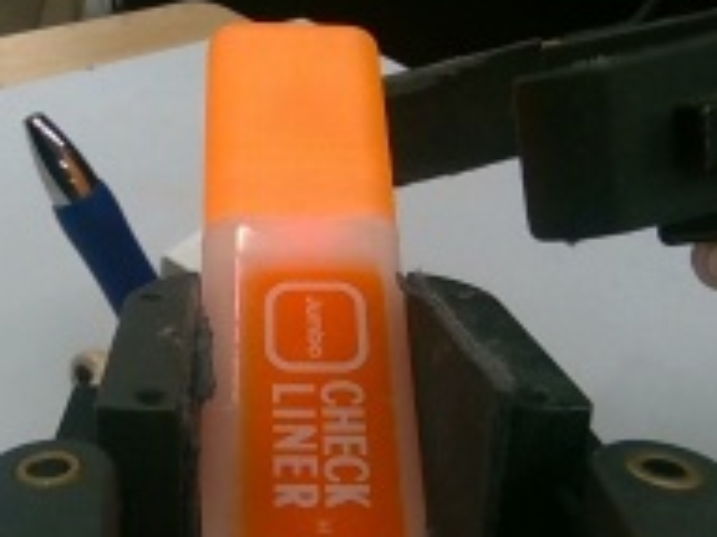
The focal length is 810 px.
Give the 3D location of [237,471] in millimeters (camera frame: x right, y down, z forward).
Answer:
(-13, 22, 85)

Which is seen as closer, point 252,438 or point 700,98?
point 252,438

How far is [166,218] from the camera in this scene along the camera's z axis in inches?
14.50

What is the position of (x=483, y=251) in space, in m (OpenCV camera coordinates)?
(0.058, -0.007, 0.410)

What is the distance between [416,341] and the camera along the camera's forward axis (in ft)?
0.304

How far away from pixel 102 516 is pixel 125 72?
1.503ft

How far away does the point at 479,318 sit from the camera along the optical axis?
89mm

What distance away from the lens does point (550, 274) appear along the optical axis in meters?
0.408

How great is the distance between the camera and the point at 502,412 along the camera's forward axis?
0.075 metres

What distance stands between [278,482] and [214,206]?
0.034 metres

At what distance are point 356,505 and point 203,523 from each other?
0.054ft

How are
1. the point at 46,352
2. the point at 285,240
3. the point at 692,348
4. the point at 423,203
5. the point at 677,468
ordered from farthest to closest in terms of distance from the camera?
the point at 423,203 > the point at 692,348 > the point at 46,352 > the point at 285,240 > the point at 677,468

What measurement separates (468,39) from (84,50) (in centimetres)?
70.4

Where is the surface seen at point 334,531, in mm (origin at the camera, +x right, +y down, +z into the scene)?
(-3, 27, 84)

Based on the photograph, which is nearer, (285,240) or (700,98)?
(285,240)

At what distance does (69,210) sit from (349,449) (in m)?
0.082

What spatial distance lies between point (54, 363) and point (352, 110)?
0.683 feet

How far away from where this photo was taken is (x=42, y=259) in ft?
1.052

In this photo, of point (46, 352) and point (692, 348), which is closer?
point (46, 352)

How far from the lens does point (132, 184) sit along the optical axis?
1.262ft

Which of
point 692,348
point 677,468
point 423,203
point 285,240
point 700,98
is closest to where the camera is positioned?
point 677,468

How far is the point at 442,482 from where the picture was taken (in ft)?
0.280

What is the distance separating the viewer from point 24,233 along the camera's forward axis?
33.1 cm
